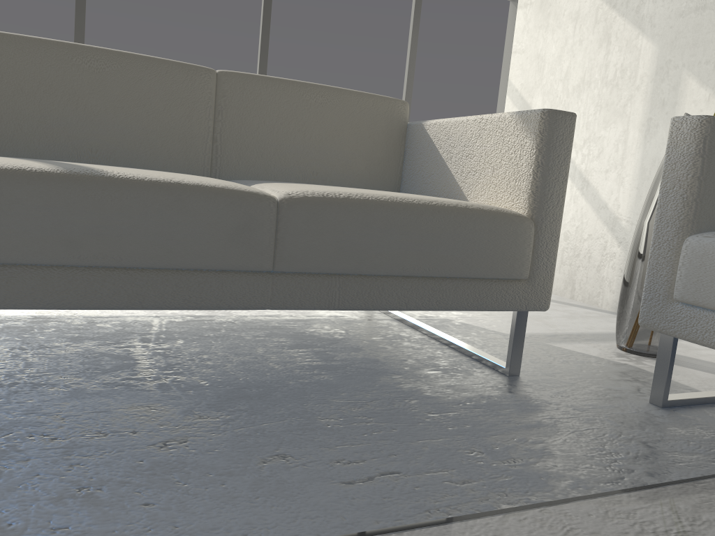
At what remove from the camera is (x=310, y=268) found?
112cm

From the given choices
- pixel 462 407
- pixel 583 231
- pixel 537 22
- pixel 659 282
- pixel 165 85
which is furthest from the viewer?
pixel 537 22

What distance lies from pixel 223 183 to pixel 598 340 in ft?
4.24

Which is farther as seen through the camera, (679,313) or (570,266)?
(570,266)

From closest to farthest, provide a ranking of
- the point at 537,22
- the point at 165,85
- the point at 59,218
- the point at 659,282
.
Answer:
the point at 59,218 → the point at 659,282 → the point at 165,85 → the point at 537,22

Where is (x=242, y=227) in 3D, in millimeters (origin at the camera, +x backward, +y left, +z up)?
(-1054, 195, 70)

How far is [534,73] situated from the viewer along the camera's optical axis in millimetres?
2869

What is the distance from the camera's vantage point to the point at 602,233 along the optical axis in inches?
97.3

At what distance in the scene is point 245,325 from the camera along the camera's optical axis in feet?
5.30

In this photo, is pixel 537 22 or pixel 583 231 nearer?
pixel 583 231

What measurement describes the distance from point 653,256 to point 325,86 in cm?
95

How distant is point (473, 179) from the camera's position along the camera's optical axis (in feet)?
5.00

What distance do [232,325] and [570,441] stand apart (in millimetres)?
895

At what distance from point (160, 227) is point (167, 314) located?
71 centimetres

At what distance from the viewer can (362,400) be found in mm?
1138

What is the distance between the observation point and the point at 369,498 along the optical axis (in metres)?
0.79

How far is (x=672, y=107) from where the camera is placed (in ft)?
7.21

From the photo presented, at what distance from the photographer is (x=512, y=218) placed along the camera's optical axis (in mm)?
1293

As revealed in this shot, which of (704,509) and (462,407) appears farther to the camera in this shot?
(462,407)

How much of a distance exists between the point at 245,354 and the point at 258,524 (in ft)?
2.21

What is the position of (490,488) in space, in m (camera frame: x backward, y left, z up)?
(-0.84, -0.18, -0.30)

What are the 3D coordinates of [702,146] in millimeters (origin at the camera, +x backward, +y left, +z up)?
(-1199, -667, 235)

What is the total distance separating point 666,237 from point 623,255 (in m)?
1.19
